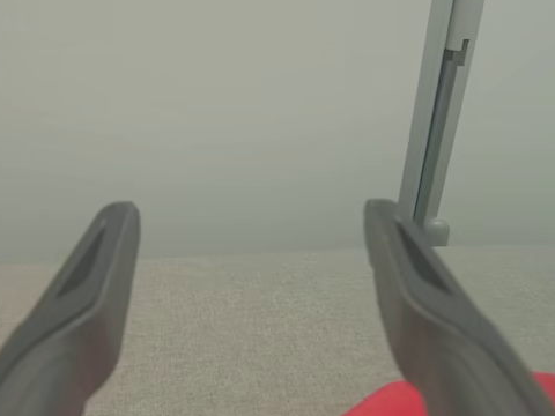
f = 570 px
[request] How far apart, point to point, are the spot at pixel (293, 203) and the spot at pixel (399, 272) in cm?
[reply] Straight line: 68.9 centimeters.
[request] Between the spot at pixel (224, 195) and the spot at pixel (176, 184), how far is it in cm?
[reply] Roughly 6.6 centimeters.
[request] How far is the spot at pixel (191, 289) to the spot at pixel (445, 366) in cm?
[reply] About 37.0 centimeters.
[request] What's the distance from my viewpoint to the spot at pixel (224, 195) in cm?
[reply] Estimated at 75.0 centimeters.
